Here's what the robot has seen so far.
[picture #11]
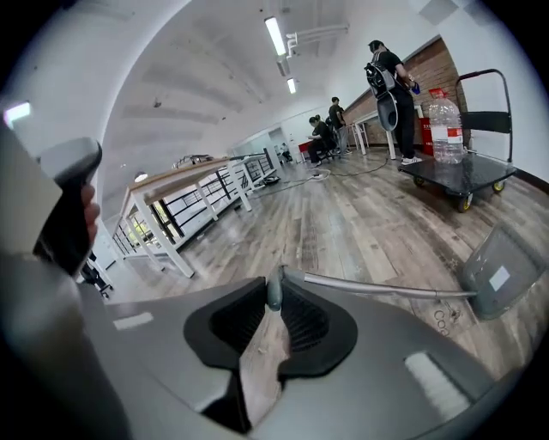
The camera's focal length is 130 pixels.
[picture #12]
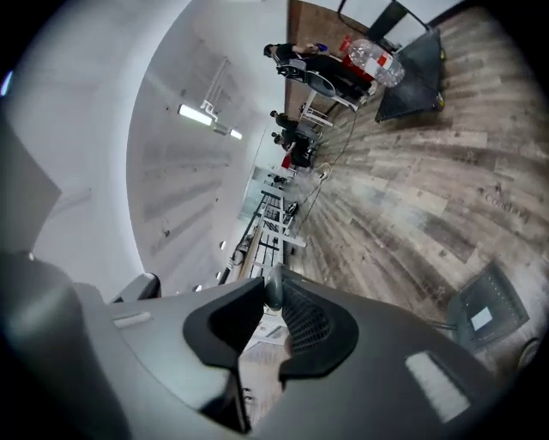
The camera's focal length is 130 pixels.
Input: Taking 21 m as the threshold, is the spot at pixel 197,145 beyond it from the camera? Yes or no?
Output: no
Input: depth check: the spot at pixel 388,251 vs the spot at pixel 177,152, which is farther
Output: the spot at pixel 177,152
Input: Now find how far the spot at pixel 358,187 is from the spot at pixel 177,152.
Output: 10.94 m
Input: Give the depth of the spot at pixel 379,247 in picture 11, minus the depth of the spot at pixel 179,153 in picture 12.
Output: -6.70 m
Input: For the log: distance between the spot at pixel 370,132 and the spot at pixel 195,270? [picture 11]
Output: 13.60 m
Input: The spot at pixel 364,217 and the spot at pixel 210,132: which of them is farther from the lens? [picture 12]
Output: the spot at pixel 210,132
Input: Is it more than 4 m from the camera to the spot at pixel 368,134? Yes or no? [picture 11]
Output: yes
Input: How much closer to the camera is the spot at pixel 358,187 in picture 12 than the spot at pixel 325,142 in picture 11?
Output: 4.68 m
